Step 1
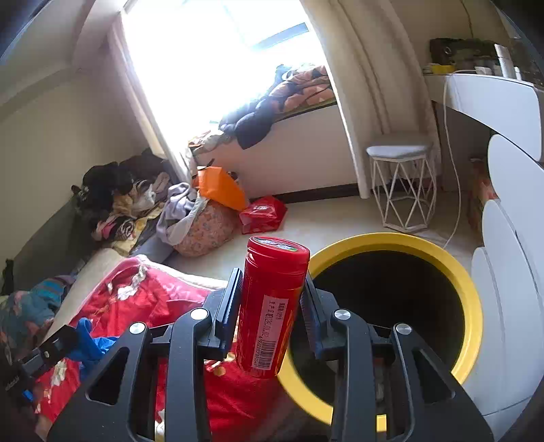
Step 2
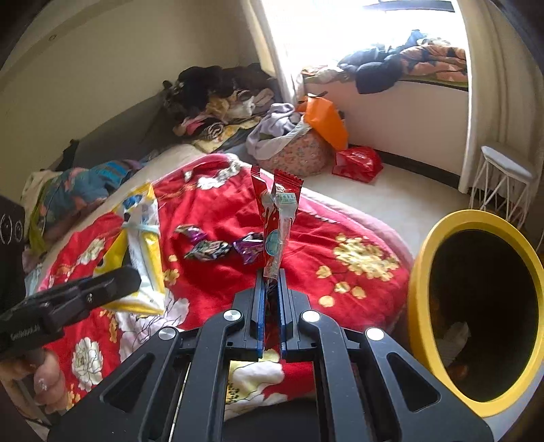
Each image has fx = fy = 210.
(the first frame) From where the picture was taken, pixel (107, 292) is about 22.6 inches away.
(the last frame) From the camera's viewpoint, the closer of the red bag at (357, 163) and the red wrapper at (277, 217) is the red wrapper.
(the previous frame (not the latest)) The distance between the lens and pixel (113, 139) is 75.3 inches.
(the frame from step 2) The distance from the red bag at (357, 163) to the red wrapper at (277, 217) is 53.6 inches.
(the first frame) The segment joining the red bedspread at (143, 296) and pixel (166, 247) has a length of 52.0 inches.
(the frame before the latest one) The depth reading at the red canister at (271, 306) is 3.8 inches.
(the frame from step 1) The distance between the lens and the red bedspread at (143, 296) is 17.6 inches.
